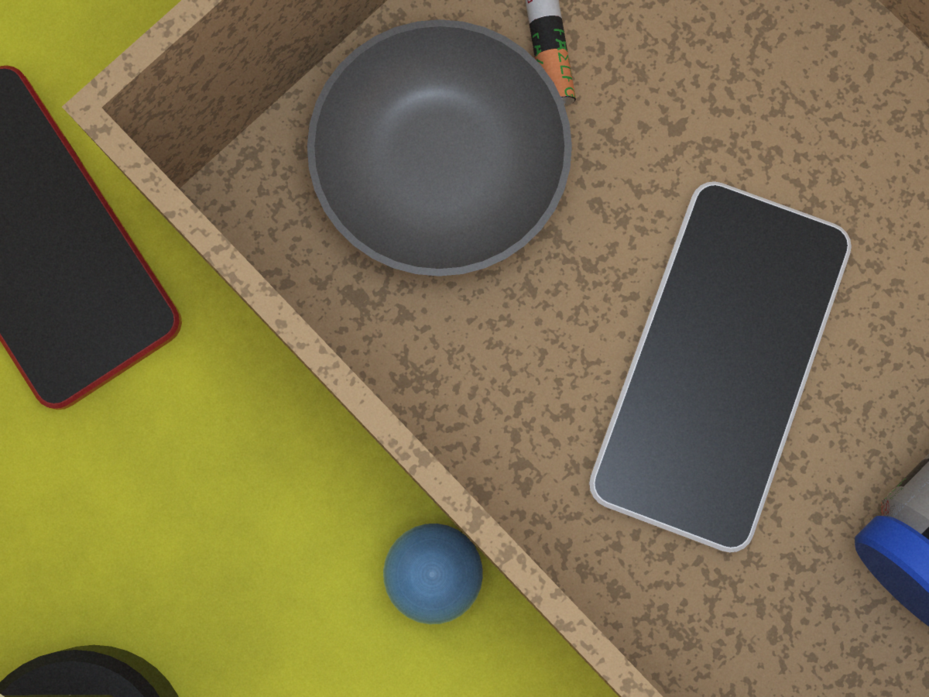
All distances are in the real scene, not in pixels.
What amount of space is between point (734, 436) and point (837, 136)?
0.456 feet

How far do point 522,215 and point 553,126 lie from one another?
3.9 centimetres

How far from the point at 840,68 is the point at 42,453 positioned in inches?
14.90

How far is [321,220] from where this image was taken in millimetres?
585

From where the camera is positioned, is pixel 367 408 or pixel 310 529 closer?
pixel 367 408

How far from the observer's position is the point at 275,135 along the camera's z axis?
0.591 metres

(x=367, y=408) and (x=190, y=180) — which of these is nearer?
(x=367, y=408)

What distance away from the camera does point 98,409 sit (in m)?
0.577

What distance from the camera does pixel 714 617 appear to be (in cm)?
56.1

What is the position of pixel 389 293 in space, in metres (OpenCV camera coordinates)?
(-0.032, -0.023, 0.581)

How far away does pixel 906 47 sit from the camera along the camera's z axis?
59.6 centimetres

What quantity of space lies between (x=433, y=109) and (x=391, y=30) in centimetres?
3.9

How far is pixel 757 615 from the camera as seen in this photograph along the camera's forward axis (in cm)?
56.2

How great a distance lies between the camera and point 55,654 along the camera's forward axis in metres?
0.531

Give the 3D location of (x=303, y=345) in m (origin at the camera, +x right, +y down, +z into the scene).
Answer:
(-0.054, -0.001, 0.459)

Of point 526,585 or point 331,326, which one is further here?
point 331,326

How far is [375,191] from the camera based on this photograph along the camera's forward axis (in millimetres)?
582
